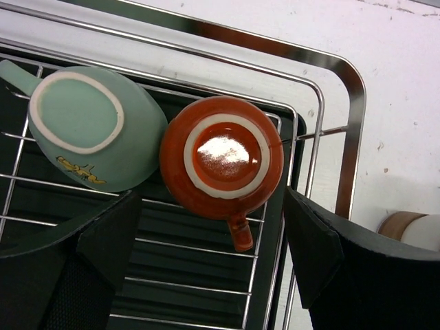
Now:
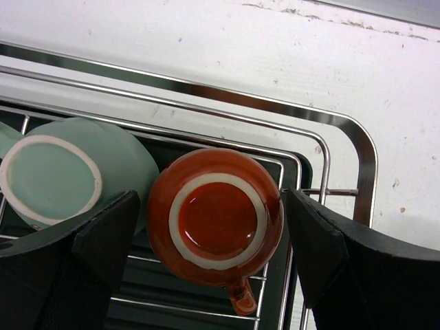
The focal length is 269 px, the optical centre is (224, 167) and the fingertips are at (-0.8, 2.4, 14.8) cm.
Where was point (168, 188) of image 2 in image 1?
[183, 127]
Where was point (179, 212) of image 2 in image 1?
[194, 146]
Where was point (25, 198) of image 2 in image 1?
[54, 128]
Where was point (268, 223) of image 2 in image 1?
[270, 161]
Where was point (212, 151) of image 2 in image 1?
[222, 96]
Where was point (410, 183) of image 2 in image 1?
[393, 146]
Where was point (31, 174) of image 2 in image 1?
[59, 107]
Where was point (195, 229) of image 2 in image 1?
[207, 161]
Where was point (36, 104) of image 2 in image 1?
[50, 52]
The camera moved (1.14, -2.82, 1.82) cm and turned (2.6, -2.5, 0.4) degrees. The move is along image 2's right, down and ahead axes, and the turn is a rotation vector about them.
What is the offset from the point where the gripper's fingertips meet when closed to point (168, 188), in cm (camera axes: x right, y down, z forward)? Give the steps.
Same point in image 1: (183, 127)
Lens distortion: small
With the camera's turn undone = (183, 127) rotated by (-2.6, 2.5, -0.4) degrees = (195, 140)
Disparity in y = 140 - 188 = -48 px
Pixels from centre = 140 - 167 = -27 px
Depth = (focal length × move down - pixels from centre × move ahead) / disparity = (269 × (-2.82) - (-27) × 1.82) / (-48) = (-758.58 - (-49.14)) / (-48) = -709.44 / (-48) = 14.8 cm
Right of the camera = (x - centre x) × depth / focal length = (168 - 224) × 14.8 / 269 = -3.1 cm
Down from the camera = (y - centre y) × depth / focal length = (188 - 167) × 14.8 / 269 = 1.2 cm
From the fingertips = (right, down, depth) - fingertips = (-3.1, 1.2, 14.8) - (-0.8, 2.4, 14.8) = (-2.3, -1.2, 0.0) cm
Between the fingers? maybe
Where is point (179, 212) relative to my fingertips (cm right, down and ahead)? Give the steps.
Same point in image 1: (194, 146)
Lens distortion: small
With the camera's turn undone = (194, 146) rotated by (-2.6, 2.5, -0.4) degrees = (206, 158)
Disparity in y = 158 - 212 = -54 px
Pixels from centre = 158 - 167 = -9 px
Depth = (focal length × move down - pixels from centre × move ahead) / disparity = (269 × (-2.82) - (-9) × 1.82) / (-54) = (-758.58 - (-16.38)) / (-54) = -742.2 / (-54) = 13.7 cm
Right of the camera = (x - centre x) × depth / focal length = (179 - 224) × 13.7 / 269 = -2.3 cm
Down from the camera = (y - centre y) × depth / focal length = (212 - 167) × 13.7 / 269 = 2.3 cm
From the fingertips = (right, down, depth) - fingertips = (-2.3, 2.3, 13.7) - (-0.8, 2.4, 14.8) = (-1.5, -0.1, -1.1) cm
Between the fingers? yes
